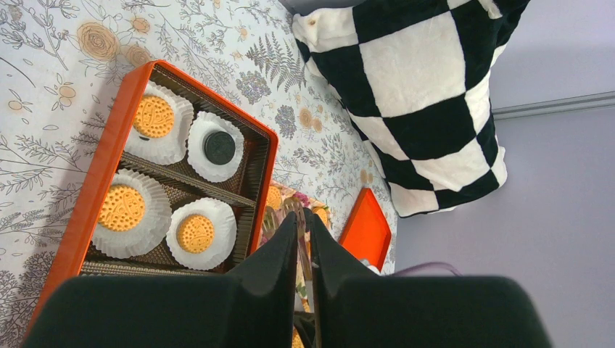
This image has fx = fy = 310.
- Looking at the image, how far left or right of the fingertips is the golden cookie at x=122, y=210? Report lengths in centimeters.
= 19.2 left
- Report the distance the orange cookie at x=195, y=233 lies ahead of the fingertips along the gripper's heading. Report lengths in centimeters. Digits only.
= 11.3
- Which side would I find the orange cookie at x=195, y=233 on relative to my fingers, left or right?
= left
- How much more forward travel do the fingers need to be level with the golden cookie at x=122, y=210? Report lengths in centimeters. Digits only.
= 9.9
